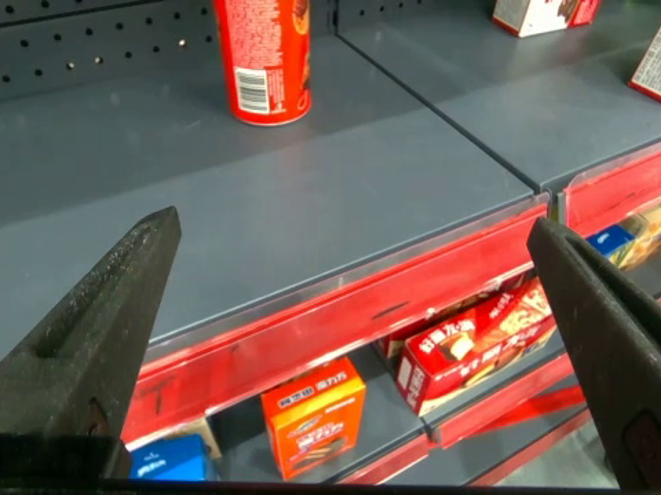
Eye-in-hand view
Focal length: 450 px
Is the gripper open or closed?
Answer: The gripper is open.
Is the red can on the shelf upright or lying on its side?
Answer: Upright
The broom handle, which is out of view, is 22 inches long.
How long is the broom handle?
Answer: 22 inches
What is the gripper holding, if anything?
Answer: Nothing
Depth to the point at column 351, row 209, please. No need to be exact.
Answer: ~29 cm
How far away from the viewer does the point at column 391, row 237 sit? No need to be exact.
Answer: ~27 cm
